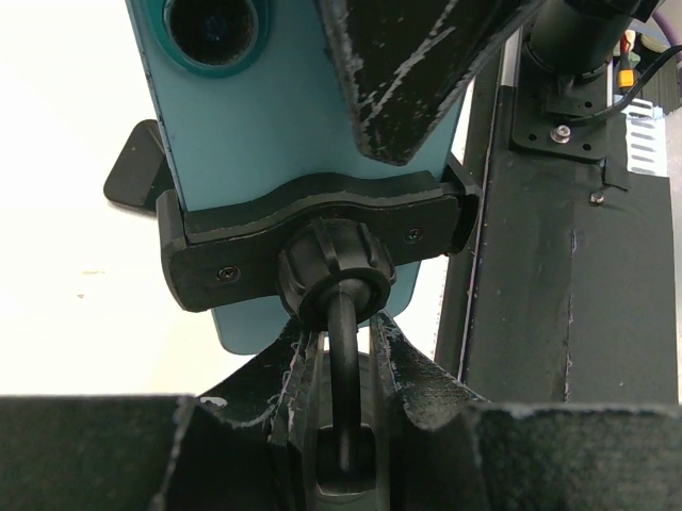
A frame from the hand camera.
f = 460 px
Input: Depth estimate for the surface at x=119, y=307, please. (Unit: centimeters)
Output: 30.6 centimeters
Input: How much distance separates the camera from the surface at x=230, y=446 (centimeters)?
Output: 4.3 centimeters
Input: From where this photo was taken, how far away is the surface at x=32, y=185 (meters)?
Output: 0.343 meters
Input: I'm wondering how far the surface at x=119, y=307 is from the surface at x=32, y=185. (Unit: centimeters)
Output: 12.3 centimeters
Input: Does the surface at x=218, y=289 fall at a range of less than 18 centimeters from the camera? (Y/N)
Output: Y
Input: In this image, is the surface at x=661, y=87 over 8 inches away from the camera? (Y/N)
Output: Y
